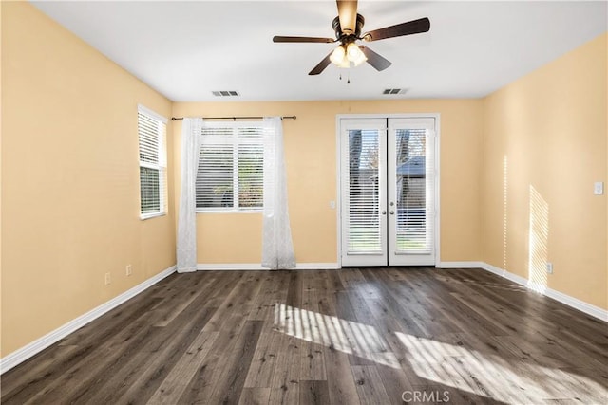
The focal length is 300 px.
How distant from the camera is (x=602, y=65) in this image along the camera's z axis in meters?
2.95

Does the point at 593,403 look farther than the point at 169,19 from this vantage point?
No

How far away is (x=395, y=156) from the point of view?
16.4 feet

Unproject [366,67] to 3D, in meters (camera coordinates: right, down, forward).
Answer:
(0.75, -1.62, 3.63)

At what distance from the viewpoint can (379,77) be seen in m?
3.95

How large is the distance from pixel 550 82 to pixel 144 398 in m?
4.98

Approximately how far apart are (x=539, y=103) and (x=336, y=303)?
3480 mm

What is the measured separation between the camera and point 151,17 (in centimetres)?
260

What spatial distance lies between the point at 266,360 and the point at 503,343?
6.36ft

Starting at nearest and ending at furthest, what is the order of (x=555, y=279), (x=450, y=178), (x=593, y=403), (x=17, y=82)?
1. (x=593, y=403)
2. (x=17, y=82)
3. (x=555, y=279)
4. (x=450, y=178)

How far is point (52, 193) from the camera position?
8.48 ft

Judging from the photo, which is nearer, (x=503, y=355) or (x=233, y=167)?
(x=503, y=355)

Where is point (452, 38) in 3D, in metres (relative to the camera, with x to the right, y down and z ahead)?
(1.46, -1.62, 2.98)

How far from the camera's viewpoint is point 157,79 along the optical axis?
3979 mm

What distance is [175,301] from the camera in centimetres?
361

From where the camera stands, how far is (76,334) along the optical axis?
2750 mm

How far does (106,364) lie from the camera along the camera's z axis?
2.25 meters

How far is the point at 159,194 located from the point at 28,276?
7.92 feet

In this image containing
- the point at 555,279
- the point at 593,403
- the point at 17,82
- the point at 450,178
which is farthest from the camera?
the point at 450,178

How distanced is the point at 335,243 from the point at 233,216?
176cm

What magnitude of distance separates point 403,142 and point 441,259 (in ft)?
6.67

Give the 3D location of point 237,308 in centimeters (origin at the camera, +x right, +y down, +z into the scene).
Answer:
(-73, 117, 335)

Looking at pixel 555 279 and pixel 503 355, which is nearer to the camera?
pixel 503 355
